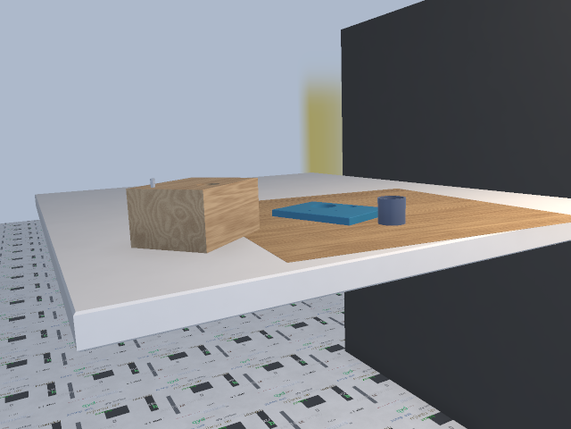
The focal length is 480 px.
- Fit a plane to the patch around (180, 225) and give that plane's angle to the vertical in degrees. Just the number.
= 0
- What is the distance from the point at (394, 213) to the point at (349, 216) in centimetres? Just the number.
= 5.7
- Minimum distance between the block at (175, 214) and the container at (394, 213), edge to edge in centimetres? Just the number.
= 15.1
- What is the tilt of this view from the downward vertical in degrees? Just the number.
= 80
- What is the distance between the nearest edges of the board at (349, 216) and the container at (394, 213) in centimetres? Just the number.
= 1.8
